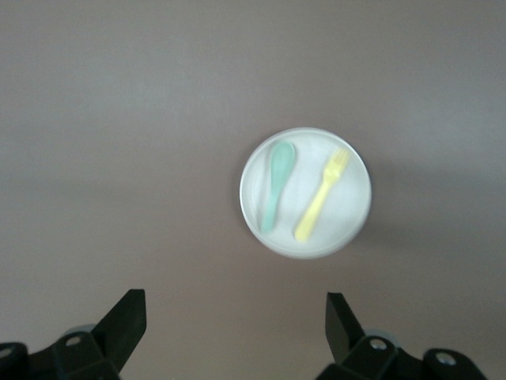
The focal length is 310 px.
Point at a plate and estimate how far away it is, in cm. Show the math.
Location: (345, 210)
Opposite edges: (239, 193), (371, 193)
Size in pixels = 371 − 239 = 132 px
Actual size ≈ 20.5 cm
Depth = focal length × actual size / size in pixels = 310 × 20.5 / 132 = 48.1 cm
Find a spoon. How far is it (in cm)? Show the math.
Location: (283, 150)
Opposite edges: (273, 227), (285, 141)
Size in pixels = √((285 − 273)² + (227 − 141)²) = 87 px
Actual size ≈ 14.0 cm
Depth = focal length × actual size / size in pixels = 310 × 14.0 / 87 = 49.9 cm
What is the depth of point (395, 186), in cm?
47.9
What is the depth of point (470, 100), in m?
0.447
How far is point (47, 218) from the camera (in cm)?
52.3
